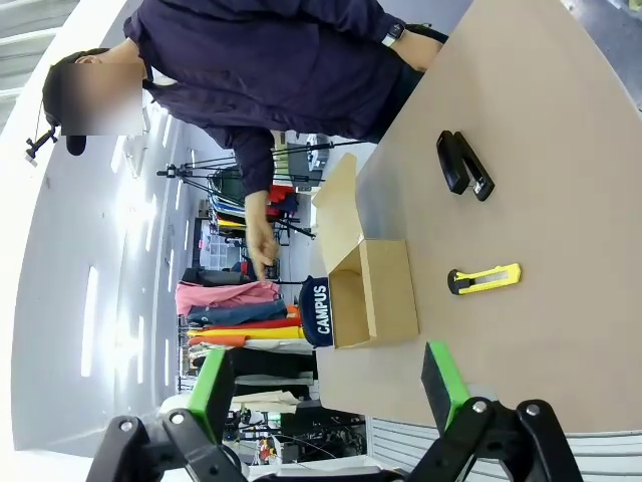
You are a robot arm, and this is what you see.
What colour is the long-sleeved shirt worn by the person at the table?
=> The shirt is dark navy blue.
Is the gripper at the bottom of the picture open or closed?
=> The gripper is open.
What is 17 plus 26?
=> It is 43.
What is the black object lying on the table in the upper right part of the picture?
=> It is a stapler.
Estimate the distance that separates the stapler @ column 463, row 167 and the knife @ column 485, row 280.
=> Approximately 0.5 feet.
